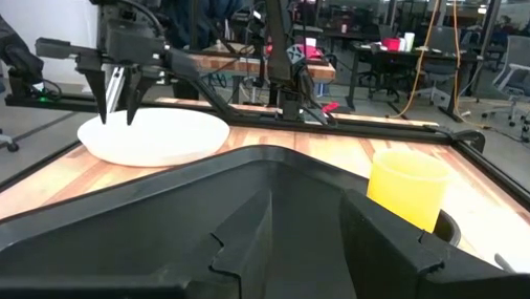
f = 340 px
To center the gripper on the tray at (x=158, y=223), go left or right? left
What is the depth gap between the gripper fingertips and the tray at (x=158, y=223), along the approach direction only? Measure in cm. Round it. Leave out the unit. 24
